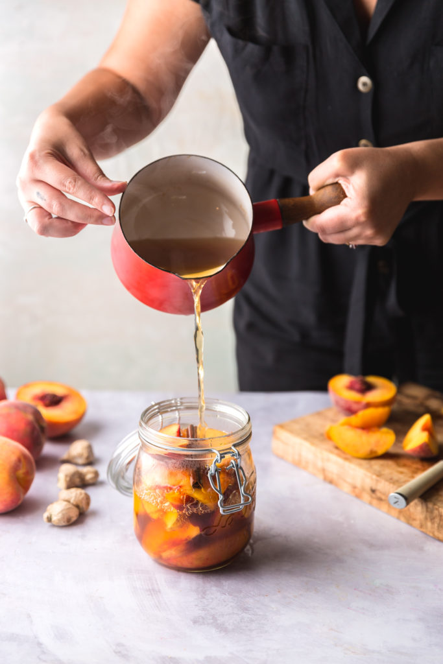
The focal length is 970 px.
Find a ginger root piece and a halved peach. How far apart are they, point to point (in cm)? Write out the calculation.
Ginger root piece: pixel (76, 476), depth ≈ 102.4 cm
Halved peach: pixel (54, 405), depth ≈ 114.8 cm
Gap in the image plane ≈ 7.9 cm
Depth gap = 114.8 - 102.4 = 12.4 cm
Total distance = √(gap in the image plane² + depth gap²) = √(7.9² + 12.4²) = 14.7 cm
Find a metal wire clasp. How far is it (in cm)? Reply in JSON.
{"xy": [238, 474], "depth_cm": 86.1}
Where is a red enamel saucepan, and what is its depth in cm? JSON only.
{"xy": [196, 230], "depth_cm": 94.7}
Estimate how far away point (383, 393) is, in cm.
118.1
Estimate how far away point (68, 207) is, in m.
0.965
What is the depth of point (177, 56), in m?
1.174
